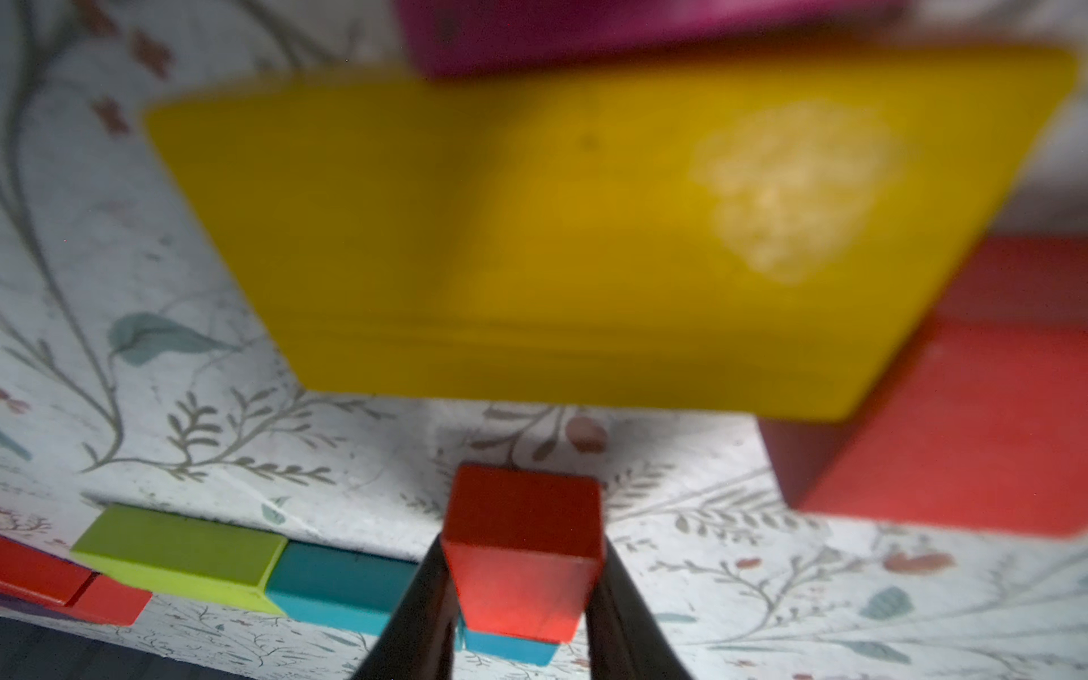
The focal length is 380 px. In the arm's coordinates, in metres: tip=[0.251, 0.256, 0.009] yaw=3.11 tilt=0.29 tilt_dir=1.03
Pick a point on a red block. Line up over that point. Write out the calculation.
Red block: pixel (522, 529)
Where the gripper would land: (529, 550)
Offset right in the image ~ 0.000 m
Offset up in the image ~ 0.029 m
Image right, in the arm's axes = (cos(yaw), sin(yaw)) = (cos(3.11), sin(3.11)) = (-1.000, 0.032)
Image up, in the arm's axes = (-sin(yaw), cos(yaw)) = (-0.032, -1.000)
Move = offset right * image right + offset up * image up = 0.000 * (-1.000, 0.032) + 0.029 * (-0.032, -1.000) = (-0.001, -0.029) m
Goal = tip + move = (0.251, 0.256) + (-0.001, -0.029) = (0.250, 0.227) m
Length of the move = sqrt((-0.001)**2 + (-0.029)**2) = 0.029 m
Lined up before moving (within 0.02 m)? 0.029 >= 0.02, so no
